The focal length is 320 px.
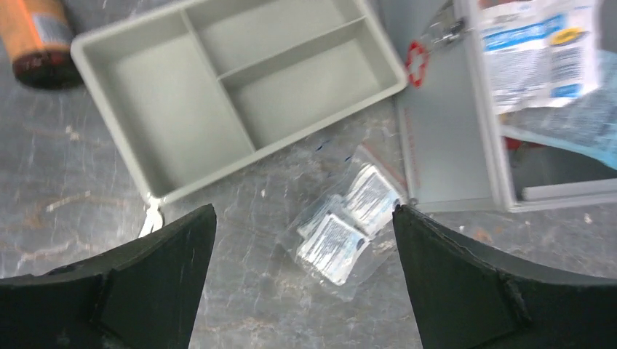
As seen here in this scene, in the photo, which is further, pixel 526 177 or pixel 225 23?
pixel 526 177

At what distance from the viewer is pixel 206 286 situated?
258 millimetres

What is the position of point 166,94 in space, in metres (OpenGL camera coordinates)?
(-0.122, 0.071, -0.273)

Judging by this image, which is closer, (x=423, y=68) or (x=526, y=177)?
(x=423, y=68)

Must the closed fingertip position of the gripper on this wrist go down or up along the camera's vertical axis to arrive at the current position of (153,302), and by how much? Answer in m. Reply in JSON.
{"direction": "down", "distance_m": 0.020}

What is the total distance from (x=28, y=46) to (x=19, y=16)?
0.075ft

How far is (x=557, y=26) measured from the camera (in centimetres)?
24.5

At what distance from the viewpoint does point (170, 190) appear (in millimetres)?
264

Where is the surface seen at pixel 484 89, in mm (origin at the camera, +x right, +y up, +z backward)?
(107, 52, -188)

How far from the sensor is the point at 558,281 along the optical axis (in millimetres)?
58

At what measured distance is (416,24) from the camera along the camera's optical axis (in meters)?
0.253

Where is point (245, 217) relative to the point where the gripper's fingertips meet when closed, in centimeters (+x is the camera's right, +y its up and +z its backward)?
(-5.1, -1.9, -12.0)

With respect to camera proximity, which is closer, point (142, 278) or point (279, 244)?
point (142, 278)

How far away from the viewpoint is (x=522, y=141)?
0.295 meters

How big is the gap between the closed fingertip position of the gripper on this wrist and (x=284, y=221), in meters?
0.128

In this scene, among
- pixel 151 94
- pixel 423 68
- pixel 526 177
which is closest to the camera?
pixel 423 68

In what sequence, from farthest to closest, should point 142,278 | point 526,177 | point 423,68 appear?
point 526,177
point 423,68
point 142,278

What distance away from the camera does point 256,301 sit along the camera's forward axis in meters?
0.262

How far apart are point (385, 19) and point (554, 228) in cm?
27.2

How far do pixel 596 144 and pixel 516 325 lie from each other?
0.234 metres

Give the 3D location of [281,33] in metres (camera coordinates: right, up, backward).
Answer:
(-0.024, 0.135, -0.297)

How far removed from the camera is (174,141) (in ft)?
0.882

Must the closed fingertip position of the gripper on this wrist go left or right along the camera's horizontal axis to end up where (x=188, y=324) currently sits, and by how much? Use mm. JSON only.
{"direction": "left", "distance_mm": 42}

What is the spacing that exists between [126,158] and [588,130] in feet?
1.099

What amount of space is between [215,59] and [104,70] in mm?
93

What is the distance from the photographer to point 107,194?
25.6cm

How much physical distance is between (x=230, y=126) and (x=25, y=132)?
16.2cm
